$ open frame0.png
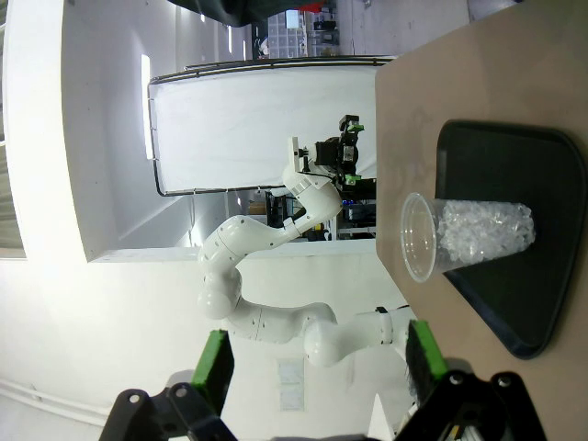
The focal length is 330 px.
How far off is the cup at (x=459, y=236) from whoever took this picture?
0.29 m.
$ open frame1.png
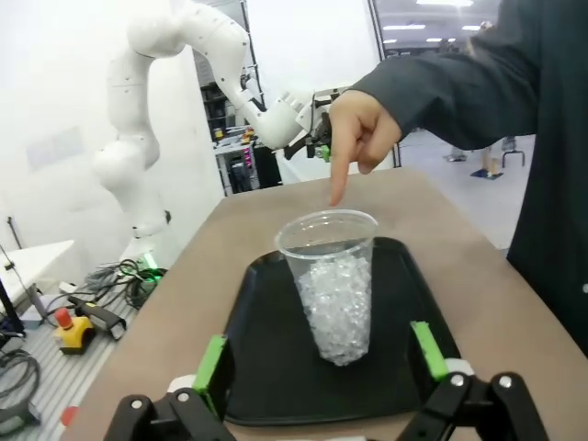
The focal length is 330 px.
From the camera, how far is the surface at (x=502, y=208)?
2.60 m.
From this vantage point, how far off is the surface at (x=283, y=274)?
0.52 m.
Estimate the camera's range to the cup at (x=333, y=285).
0.27 m.
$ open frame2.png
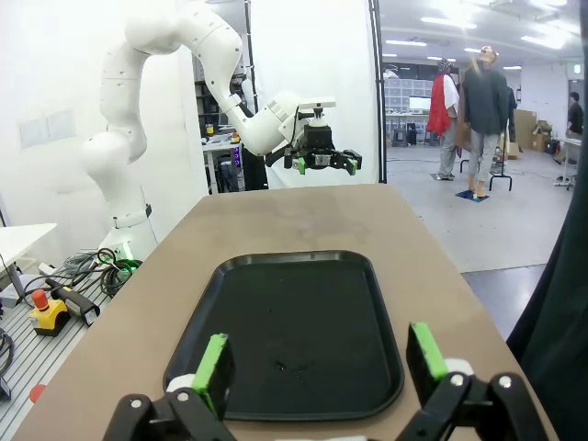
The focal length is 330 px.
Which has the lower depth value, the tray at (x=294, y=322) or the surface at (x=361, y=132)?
The tray at (x=294, y=322).
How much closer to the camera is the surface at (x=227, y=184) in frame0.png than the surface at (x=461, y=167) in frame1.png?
1.36 m.
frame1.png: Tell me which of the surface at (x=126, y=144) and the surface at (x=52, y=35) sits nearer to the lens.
The surface at (x=126, y=144).
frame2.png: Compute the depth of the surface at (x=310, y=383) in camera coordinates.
0.33 m.
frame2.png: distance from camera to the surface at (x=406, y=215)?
0.74 m.
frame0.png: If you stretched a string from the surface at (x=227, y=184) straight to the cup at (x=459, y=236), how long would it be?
2.32 m.
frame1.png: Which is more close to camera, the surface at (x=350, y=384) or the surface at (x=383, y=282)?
The surface at (x=350, y=384).
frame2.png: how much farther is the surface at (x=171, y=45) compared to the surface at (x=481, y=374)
0.35 m.
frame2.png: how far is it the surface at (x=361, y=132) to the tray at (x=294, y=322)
2.16 m.
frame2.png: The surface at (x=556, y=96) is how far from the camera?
4.71 m.
